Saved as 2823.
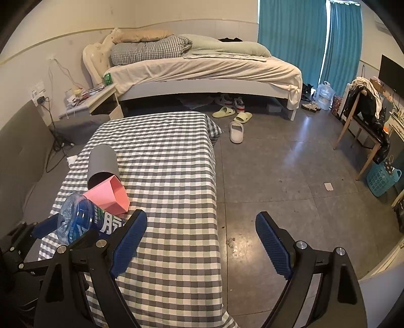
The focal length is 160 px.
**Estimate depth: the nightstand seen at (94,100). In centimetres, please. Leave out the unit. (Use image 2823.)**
88.3

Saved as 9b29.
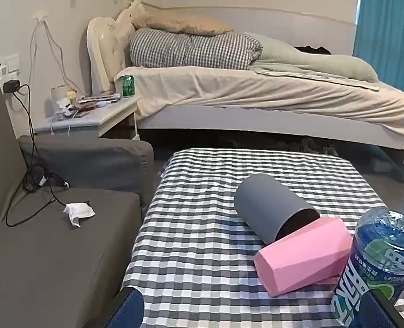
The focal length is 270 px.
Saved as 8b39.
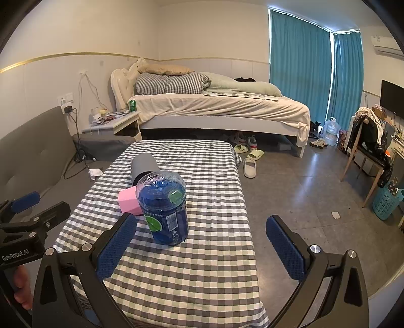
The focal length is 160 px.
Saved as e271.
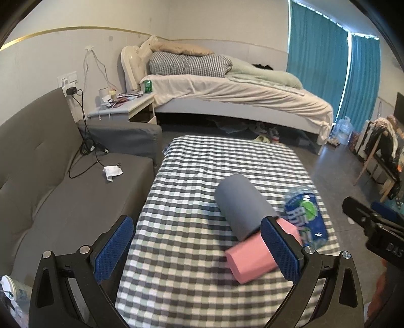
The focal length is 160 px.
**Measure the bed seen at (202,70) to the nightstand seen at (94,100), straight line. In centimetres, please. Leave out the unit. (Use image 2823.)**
93.8

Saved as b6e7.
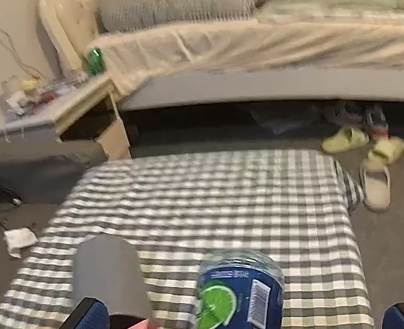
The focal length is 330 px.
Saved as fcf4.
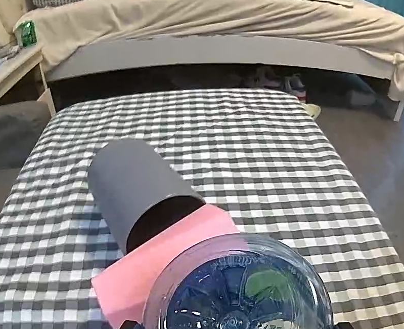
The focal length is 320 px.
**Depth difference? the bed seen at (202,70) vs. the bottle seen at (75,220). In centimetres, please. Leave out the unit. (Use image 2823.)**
105.6

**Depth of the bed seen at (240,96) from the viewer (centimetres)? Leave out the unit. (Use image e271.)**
121.3

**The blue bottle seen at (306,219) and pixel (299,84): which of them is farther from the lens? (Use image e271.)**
pixel (299,84)

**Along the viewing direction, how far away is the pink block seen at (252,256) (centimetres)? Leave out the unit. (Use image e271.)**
16.3

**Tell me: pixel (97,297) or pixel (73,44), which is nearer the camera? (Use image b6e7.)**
pixel (97,297)

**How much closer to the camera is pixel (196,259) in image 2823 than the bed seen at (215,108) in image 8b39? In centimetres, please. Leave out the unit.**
122.4

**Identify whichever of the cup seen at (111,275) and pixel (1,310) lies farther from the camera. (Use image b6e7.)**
pixel (1,310)

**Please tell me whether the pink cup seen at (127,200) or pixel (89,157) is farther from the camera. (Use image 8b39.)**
pixel (89,157)

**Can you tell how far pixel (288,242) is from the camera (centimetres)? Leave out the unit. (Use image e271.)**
7.1

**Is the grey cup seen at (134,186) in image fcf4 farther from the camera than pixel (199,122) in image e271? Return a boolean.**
False

